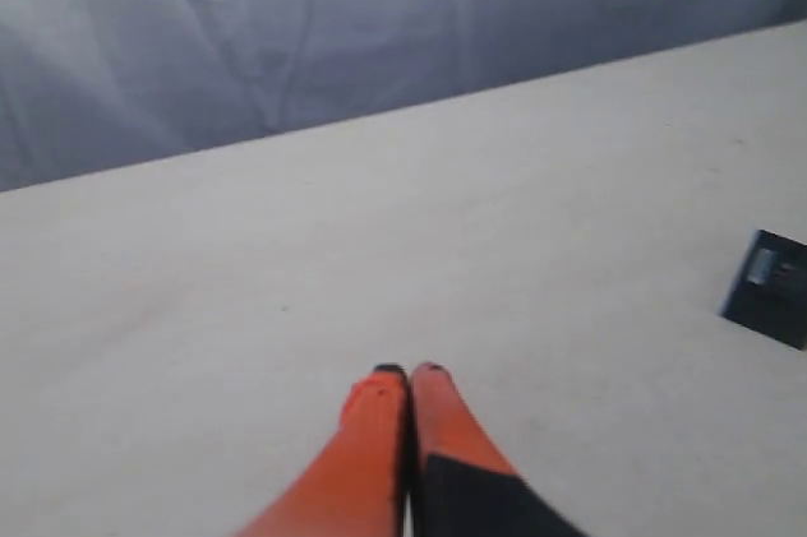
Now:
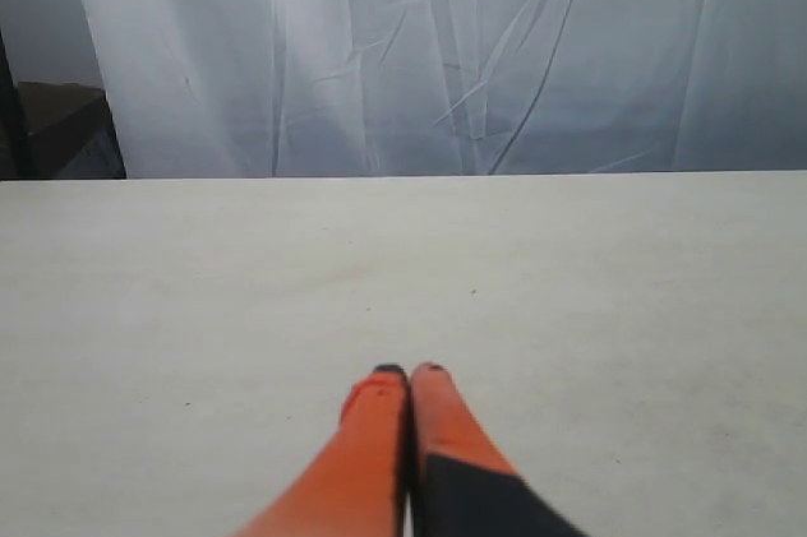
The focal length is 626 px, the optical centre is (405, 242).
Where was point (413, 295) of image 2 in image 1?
[209, 324]
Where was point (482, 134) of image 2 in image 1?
[258, 71]
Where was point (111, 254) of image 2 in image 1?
out of view
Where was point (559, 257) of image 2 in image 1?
[357, 232]
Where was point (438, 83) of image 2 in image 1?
[191, 24]
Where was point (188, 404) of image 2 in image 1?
out of view
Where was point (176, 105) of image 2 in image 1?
out of view
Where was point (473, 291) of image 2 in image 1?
[273, 302]
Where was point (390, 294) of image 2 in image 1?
[183, 329]
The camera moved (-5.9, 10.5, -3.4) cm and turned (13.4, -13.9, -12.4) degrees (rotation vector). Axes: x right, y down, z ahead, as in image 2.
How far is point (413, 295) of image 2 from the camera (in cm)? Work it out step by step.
In image 1: (209, 324)
Lens distortion: small
Without the rotation = (209, 324) rotated by (-13.4, 13.9, 12.4) degrees = (332, 443)
Parallax in y = 443 - 295 = 148 px
Pixels from centre = 443 - 242 = 201 px
Depth = (focal length * move down - pixels from centre * move ahead) / parallax = (626 * 10.5 - 201 * (-3.4)) / 148 = (6573 - (-683.4)) / 148 = 7256.4 / 148 = 49.0 cm
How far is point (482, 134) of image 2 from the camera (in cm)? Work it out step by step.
In image 1: (258, 71)
Lens distortion: small
Without the rotation = (258, 71) rotated by (-13.4, 13.9, 12.4) degrees = (437, 213)
Parallax in y = 213 - 134 = 79 px
Pixels from centre = 213 - 242 = -29 px
Depth = (focal length * move down - pixels from centre * move ahead) / parallax = (626 * 10.5 - (-29) * (-3.4)) / 79 = (6573 - 98.6) / 79 = 6474.4 / 79 = 82.0 cm
